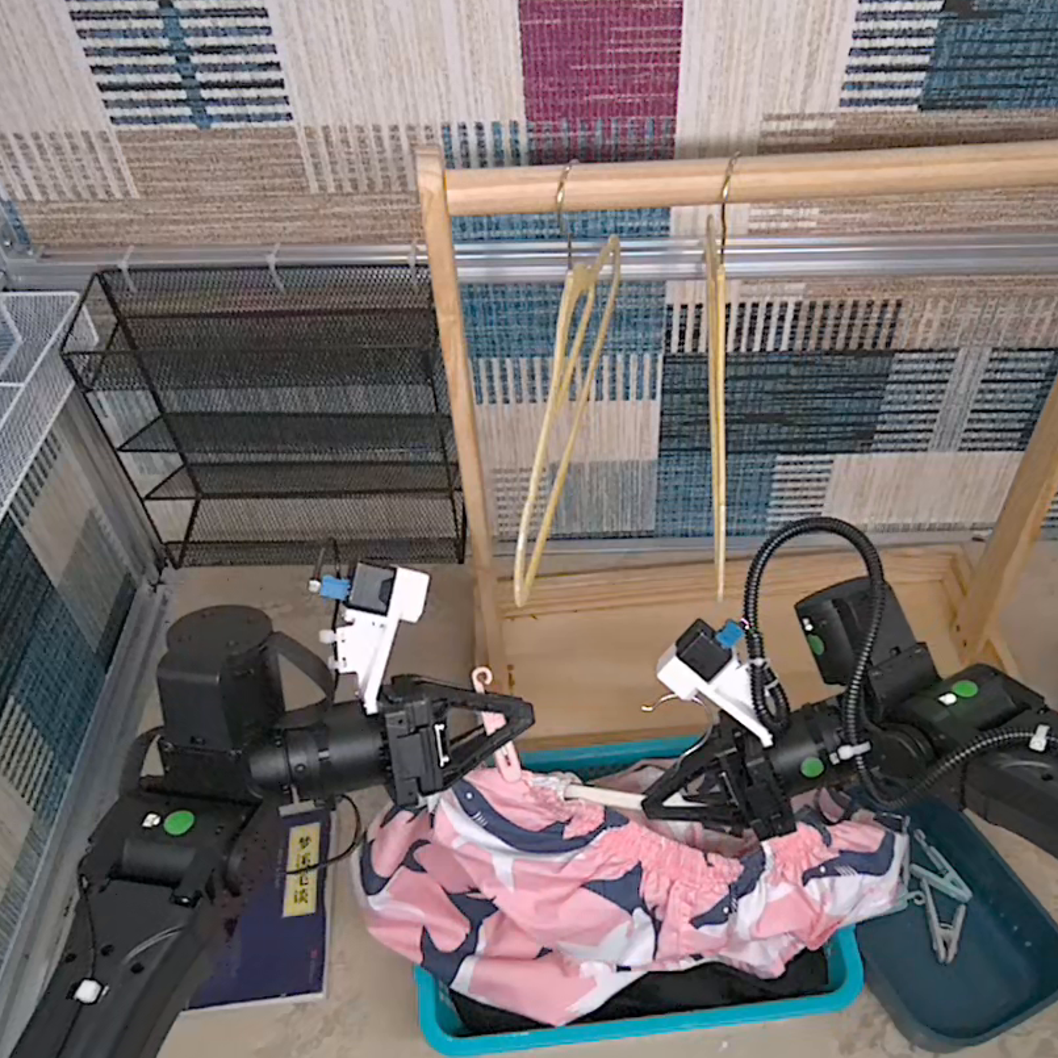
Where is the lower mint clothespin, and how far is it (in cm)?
(937, 870), 94.1 cm
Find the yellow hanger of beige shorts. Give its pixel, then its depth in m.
(564, 417), 1.135 m
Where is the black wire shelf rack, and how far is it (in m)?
(263, 415), 1.116 m
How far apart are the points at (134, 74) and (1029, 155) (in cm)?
70.8
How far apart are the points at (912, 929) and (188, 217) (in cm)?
94.3
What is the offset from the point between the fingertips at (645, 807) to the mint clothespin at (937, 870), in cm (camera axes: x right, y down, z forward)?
28.7, 9.4, 20.5
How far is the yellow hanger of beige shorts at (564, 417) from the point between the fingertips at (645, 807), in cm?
55.4
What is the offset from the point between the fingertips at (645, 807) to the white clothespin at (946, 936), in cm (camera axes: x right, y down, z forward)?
28.0, 14.3, 16.3
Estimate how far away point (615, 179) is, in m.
0.655
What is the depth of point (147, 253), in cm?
94.2
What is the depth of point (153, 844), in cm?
51.9
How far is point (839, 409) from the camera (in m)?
1.134
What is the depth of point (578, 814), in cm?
73.1
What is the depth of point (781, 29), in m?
0.817
